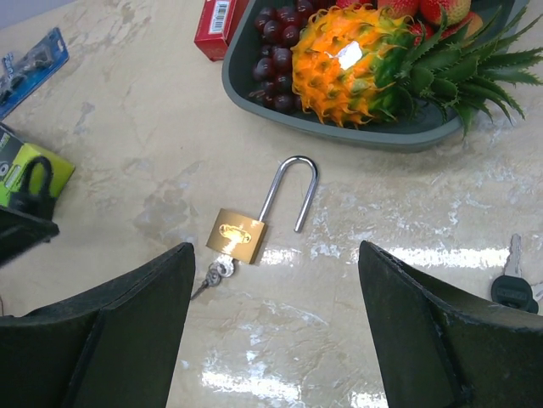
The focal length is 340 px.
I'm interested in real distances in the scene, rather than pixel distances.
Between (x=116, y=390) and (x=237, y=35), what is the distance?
0.362m

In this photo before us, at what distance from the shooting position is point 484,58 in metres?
0.209

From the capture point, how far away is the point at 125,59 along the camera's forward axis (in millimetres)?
517

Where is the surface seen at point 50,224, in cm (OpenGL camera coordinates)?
(-23.0, -1.6, -33.4)

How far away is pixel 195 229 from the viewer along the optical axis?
1.271 feet

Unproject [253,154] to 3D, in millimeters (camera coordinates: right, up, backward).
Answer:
(-29, 63, -386)

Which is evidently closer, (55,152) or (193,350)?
(193,350)

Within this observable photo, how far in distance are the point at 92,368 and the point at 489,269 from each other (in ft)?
0.976

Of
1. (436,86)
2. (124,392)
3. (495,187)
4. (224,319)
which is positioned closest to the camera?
(124,392)

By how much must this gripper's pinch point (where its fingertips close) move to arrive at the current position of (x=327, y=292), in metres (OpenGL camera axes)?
(0.048, -0.061, -0.167)

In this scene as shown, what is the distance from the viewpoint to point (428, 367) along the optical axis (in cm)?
7.9

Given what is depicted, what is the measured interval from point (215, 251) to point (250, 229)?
4.6cm

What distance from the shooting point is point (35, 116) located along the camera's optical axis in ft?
1.847

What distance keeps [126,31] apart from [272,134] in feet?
1.146

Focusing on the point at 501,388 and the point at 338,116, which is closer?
the point at 501,388

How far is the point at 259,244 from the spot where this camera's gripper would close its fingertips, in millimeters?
199

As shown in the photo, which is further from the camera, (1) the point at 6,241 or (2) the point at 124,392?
(1) the point at 6,241

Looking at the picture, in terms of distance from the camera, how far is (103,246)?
16.98 inches

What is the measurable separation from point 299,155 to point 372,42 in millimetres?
140

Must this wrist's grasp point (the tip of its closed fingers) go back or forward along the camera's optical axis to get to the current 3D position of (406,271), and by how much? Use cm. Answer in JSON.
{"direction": "back", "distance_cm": 4.6}

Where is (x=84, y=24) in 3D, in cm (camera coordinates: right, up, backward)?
(-34.5, 32.9, -58.7)

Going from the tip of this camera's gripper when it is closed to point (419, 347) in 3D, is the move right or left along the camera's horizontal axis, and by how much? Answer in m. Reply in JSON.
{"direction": "right", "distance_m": 0.037}

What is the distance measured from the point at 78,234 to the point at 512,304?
497 millimetres

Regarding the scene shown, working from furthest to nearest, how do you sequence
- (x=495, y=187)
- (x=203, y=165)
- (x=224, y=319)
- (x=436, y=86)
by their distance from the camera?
(x=203, y=165) → (x=224, y=319) → (x=495, y=187) → (x=436, y=86)

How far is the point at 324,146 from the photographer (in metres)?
0.357

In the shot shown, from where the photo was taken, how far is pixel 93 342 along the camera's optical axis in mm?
68

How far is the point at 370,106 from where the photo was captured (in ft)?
0.896
